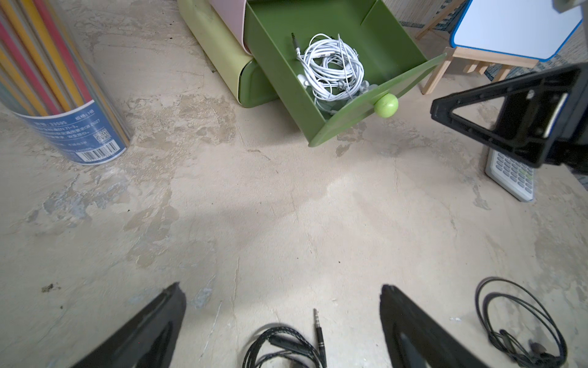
Would shoving the pencil tub located at (52, 92) rightward bring it closer to the middle of the picture?
Answer:
yes
If only the left half of the picture were kept, would the part of the green drawer located at (397, 65) be cropped out?
Answer:
yes
